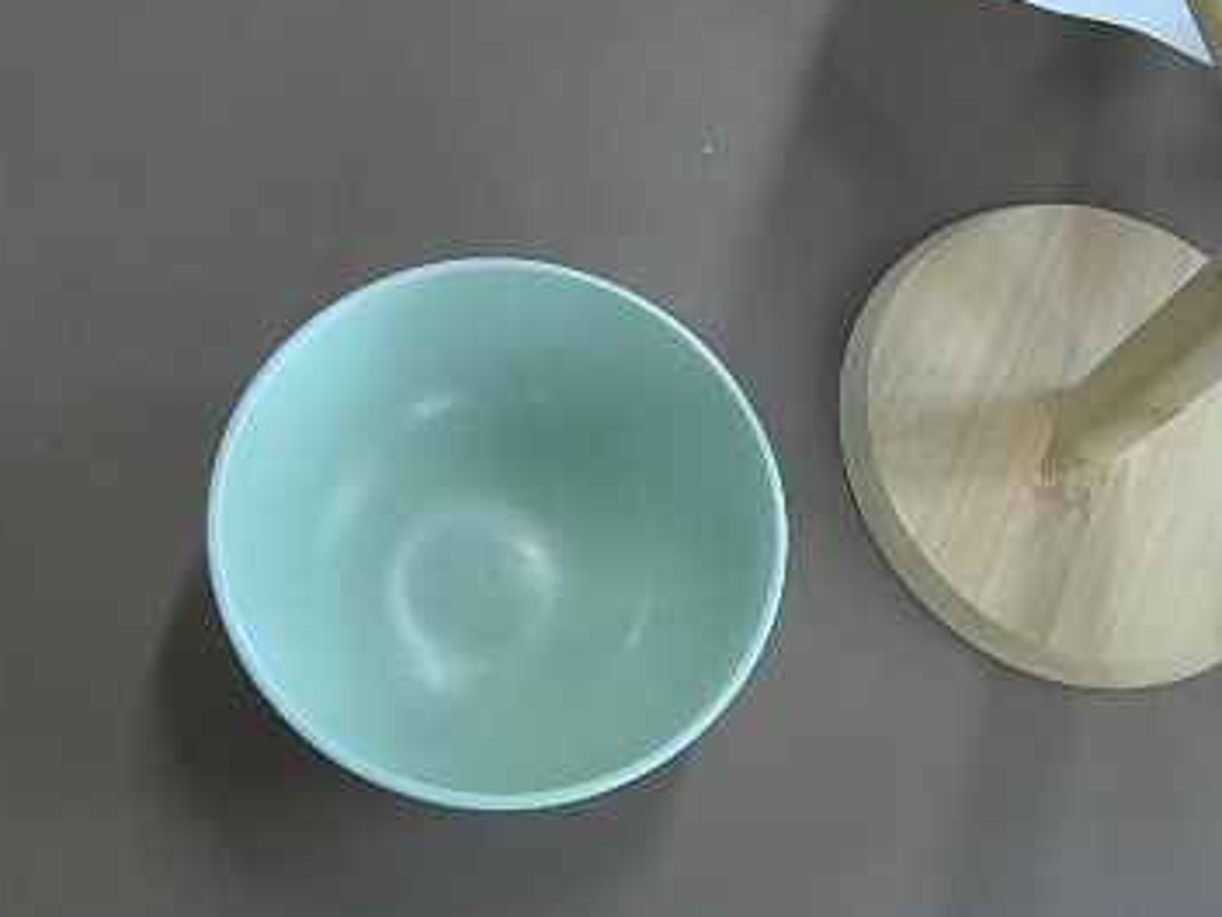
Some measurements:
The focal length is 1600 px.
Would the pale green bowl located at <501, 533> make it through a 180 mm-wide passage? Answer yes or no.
yes

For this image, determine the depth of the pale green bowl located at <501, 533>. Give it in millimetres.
~419 mm

